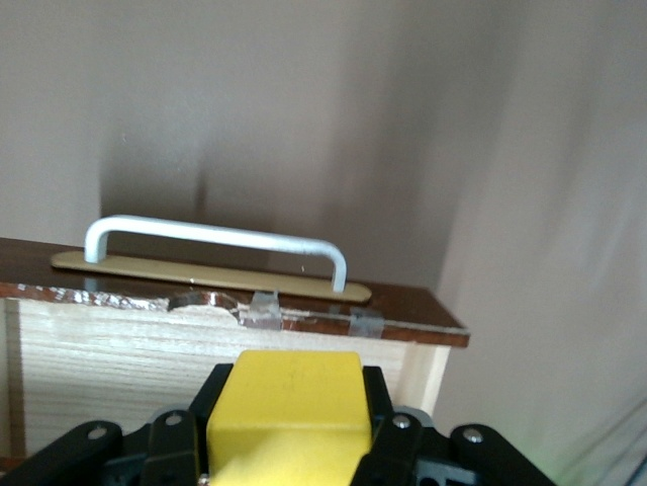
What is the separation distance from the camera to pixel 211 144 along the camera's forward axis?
37.6 cm

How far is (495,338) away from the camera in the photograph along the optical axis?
1.544 ft

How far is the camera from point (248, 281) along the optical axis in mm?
255

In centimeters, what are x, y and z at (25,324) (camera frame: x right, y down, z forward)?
(-22.1, 5.9, 28.5)

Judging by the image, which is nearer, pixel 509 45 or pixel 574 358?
pixel 509 45

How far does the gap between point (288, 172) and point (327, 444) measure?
303 millimetres

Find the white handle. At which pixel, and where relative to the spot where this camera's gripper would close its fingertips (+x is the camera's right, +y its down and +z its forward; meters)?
(218, 234), offset (-0.057, -0.066, 0.082)

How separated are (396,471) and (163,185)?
363mm

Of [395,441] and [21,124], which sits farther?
[21,124]

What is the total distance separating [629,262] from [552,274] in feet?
0.304

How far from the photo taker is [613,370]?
49.9 centimetres

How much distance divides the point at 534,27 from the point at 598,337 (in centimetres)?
36.9

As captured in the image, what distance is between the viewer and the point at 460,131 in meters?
0.389

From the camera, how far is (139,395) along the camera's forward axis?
310 mm

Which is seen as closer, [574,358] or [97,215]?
[97,215]

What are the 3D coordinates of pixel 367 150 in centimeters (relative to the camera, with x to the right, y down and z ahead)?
(4.1, -9.3, 38.8)

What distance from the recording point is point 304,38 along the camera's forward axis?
1.158 feet

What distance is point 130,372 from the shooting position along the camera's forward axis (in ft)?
0.996

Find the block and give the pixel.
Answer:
(288, 404)
